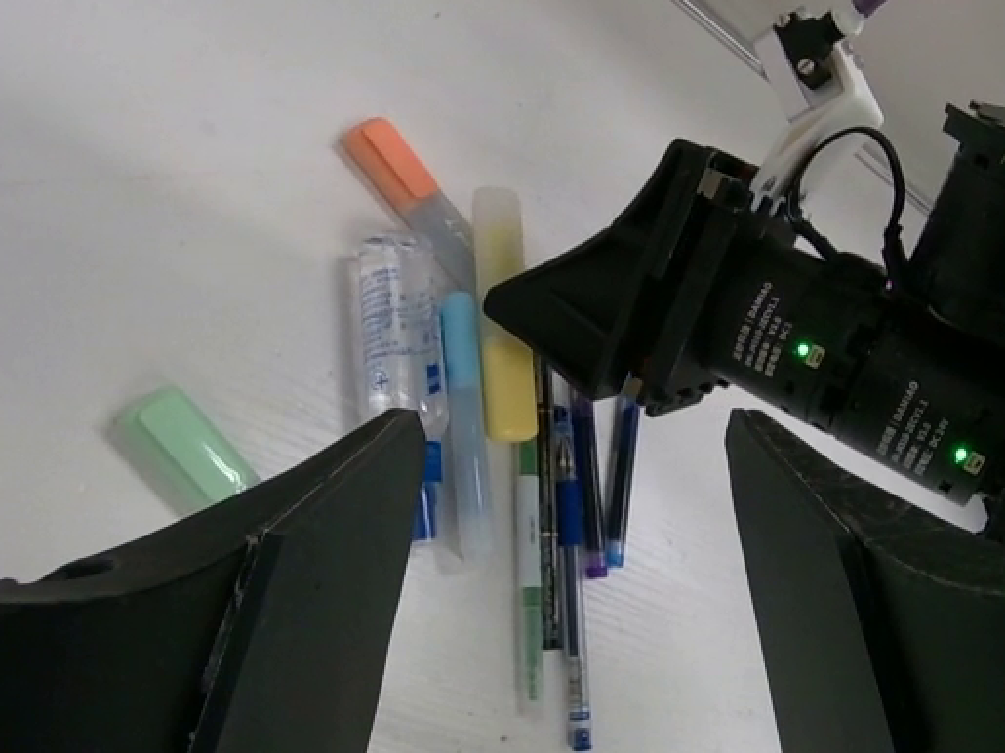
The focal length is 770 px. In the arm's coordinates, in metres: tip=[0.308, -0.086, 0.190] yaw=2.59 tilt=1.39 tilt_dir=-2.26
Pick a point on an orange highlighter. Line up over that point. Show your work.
Orange highlighter: at (373, 145)
Spot straight below the gripper: (310, 563)
Error right in the image ≈ -0.006 m (measured parallel to the ground, though from here the point appears right of the landing spot)
Error up in the image ≈ 0.182 m
Image right, in the arm's axes = (cos(yaw), sin(yaw)) = (cos(2.59), sin(2.59)) = (-0.852, 0.524)
Image up, in the arm's axes = (-sin(yaw), cos(yaw)) = (-0.524, -0.852)
Move = error right × image right + error up × image up = -0.006 × (-0.852, 0.524) + 0.182 × (-0.524, -0.852) = (-0.090, -0.158) m
Target = tip + move = (0.308, -0.086) + (-0.090, -0.158) = (0.218, -0.244) m
Distance to move = √((-0.090)² + (-0.158)²) = 0.182 m
Lined up already (within 0.02 m)? 0.182 ≥ 0.02, so no
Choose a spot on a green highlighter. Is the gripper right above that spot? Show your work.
Green highlighter: at (170, 437)
Spot straight below the gripper: (310, 563)
Error right in the image ≈ -0.056 m
Error up in the image ≈ 0.036 m
Image right, in the arm's axes = (cos(yaw), sin(yaw)) = (cos(2.59), sin(2.59)) = (-0.852, 0.524)
Image up, in the arm's axes = (-sin(yaw), cos(yaw)) = (-0.524, -0.852)
Move = error right × image right + error up × image up = -0.056 × (-0.852, 0.524) + 0.036 × (-0.524, -0.852) = (0.029, -0.060) m
Target = tip + move = (0.308, -0.086) + (0.029, -0.060) = (0.337, -0.146) m
Distance to move = √(0.029² + (-0.060)²) = 0.067 m
Lined up (within 0.02 m)? 0.067 ≥ 0.02, so no
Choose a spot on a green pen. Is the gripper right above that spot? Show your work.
Green pen: at (525, 486)
Spot straight below the gripper: (310, 563)
Error right in the image ≈ 0.087 m
Error up in the image ≈ 0.042 m
Image right, in the arm's axes = (cos(yaw), sin(yaw)) = (cos(2.59), sin(2.59)) = (-0.852, 0.524)
Image up, in the arm's axes = (-sin(yaw), cos(yaw)) = (-0.524, -0.852)
Move = error right × image right + error up × image up = 0.087 × (-0.852, 0.524) + 0.042 × (-0.524, -0.852) = (-0.096, 0.010) m
Target = tip + move = (0.308, -0.086) + (-0.096, 0.010) = (0.212, -0.076) m
Distance to move = √((-0.096)² + 0.010²) = 0.097 m
Lined up (within 0.02 m)? 0.097 ≥ 0.02, so no
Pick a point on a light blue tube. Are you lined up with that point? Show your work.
Light blue tube: at (461, 320)
Spot straight below the gripper: (310, 563)
Error right in the image ≈ 0.044 m
Error up in the image ≈ 0.107 m
Image right, in the arm's axes = (cos(yaw), sin(yaw)) = (cos(2.59), sin(2.59)) = (-0.852, 0.524)
Image up, in the arm's axes = (-sin(yaw), cos(yaw)) = (-0.524, -0.852)
Move = error right × image right + error up × image up = 0.044 × (-0.852, 0.524) + 0.107 × (-0.524, -0.852) = (-0.094, -0.068) m
Target = tip + move = (0.308, -0.086) + (-0.094, -0.068) = (0.214, -0.154) m
Distance to move = √((-0.094)² + (-0.068)²) = 0.116 m
Lined up (within 0.02 m)? 0.116 ≥ 0.02, so no
